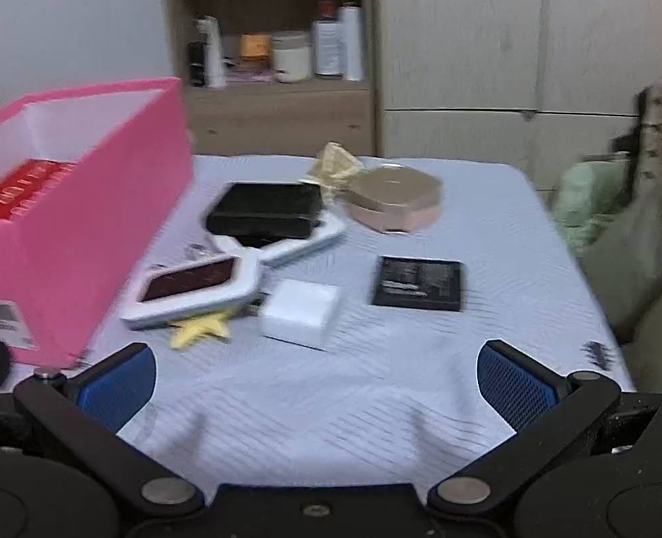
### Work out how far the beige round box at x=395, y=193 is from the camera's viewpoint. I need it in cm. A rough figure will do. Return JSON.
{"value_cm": 43}

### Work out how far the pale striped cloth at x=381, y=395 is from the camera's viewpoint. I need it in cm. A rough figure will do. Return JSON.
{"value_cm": 28}

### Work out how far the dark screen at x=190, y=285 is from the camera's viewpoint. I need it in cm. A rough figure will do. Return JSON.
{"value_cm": 33}

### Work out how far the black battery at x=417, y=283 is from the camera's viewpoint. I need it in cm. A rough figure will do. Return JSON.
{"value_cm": 36}

